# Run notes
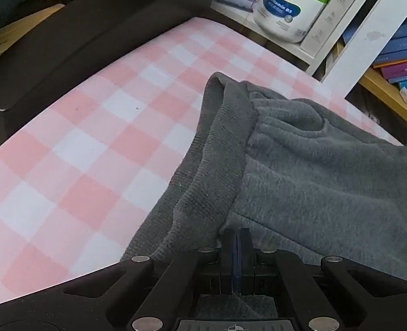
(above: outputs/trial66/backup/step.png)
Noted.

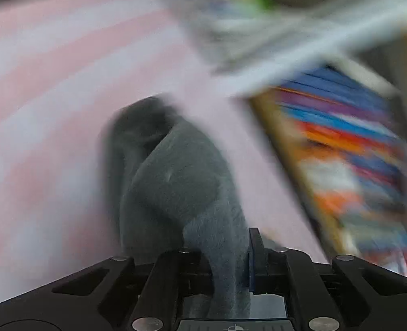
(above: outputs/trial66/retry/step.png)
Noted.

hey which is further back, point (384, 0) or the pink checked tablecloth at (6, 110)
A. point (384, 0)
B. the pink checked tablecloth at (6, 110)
A. point (384, 0)
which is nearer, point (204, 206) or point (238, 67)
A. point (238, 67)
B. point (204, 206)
B. point (204, 206)
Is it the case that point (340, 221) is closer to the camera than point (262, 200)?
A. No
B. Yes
A. No
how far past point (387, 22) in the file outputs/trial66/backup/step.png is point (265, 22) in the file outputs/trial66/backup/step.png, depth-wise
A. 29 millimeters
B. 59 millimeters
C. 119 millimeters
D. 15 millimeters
C. 119 millimeters
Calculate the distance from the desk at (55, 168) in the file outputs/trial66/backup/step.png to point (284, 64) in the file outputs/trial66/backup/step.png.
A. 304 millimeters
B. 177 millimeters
A. 304 millimeters
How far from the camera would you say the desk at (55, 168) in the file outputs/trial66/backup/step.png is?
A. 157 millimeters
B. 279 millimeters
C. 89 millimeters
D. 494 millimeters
A. 157 millimeters
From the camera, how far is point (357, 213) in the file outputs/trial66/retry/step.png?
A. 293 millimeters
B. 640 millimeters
B. 640 millimeters
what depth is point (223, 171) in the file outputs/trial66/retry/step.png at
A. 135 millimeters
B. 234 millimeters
A. 135 millimeters
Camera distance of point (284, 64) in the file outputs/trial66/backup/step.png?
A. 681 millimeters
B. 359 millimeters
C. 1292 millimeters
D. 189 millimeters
B. 359 millimeters
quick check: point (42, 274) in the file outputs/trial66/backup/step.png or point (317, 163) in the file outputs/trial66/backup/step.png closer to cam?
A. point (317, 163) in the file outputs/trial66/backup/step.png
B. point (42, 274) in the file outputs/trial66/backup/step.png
B. point (42, 274) in the file outputs/trial66/backup/step.png
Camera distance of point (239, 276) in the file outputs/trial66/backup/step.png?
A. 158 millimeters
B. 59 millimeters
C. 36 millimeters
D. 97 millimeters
D. 97 millimeters
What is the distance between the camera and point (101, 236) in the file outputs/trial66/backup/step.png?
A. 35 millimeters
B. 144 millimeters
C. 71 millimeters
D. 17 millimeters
B. 144 millimeters
